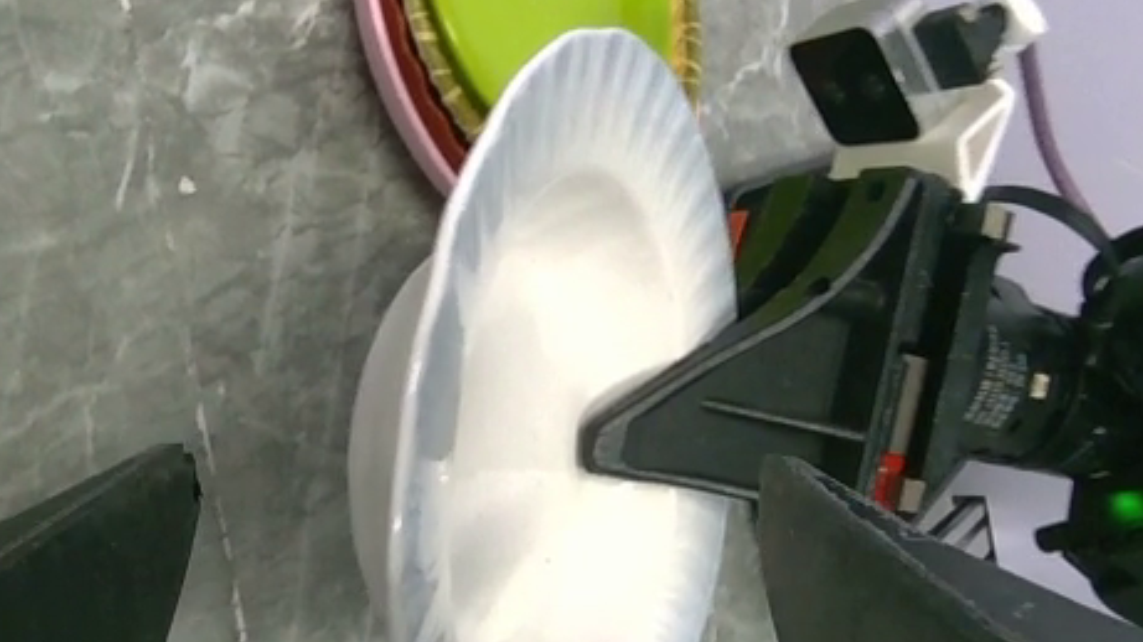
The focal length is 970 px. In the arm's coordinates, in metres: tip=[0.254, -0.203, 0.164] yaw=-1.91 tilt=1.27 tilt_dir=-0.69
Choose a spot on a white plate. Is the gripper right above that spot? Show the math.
White plate: at (569, 477)
Going straight down, the gripper lands at: (454, 475)
Error right in the picture ≈ 0.093 m
Error up in the picture ≈ 0.012 m
Picture right, in the arm's axes = (cos(yaw), sin(yaw)) = (cos(-1.91), sin(-1.91)) = (-0.333, -0.943)
Picture up, in the arm's axes = (-sin(yaw), cos(yaw)) = (0.943, -0.333)
Move = error right * picture right + error up * picture up = 0.093 * (-0.333, -0.943) + 0.012 * (0.943, -0.333) = (-0.020, -0.092) m
New position = tip + move = (0.254, -0.203) + (-0.020, -0.092) = (0.234, -0.295) m
Distance to move = sqrt((-0.020)^2 + (-0.092)^2) = 0.094 m
Lined up (within 0.02 m)? 0.094 >= 0.02, so no
